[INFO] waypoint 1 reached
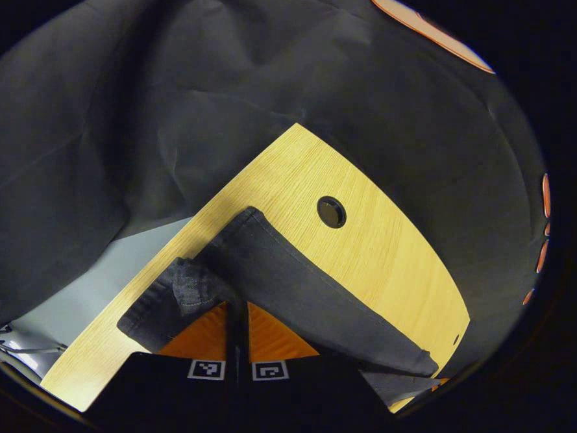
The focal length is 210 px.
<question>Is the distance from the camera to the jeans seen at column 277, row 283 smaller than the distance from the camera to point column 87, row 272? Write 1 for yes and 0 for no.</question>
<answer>1</answer>
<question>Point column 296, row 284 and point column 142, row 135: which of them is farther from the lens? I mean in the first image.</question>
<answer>point column 142, row 135</answer>
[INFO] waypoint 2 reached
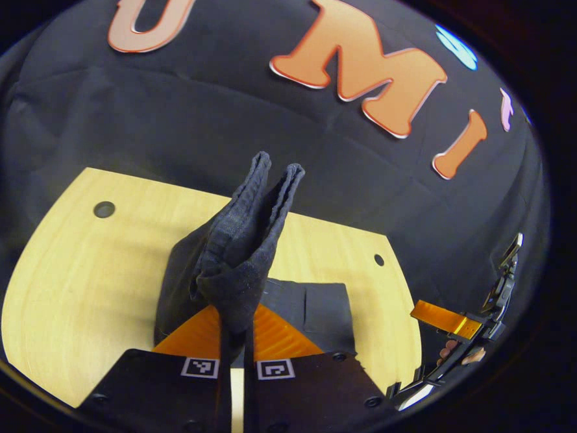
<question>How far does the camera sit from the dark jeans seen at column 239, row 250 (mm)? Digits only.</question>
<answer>123</answer>
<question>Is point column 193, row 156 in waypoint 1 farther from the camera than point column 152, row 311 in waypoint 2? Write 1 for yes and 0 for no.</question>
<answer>1</answer>
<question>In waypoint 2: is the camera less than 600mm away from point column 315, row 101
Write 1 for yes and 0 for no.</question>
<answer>1</answer>
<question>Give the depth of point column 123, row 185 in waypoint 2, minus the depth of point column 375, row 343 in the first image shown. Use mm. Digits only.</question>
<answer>209</answer>
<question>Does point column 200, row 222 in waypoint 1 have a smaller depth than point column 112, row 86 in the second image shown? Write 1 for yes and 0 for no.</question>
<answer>1</answer>
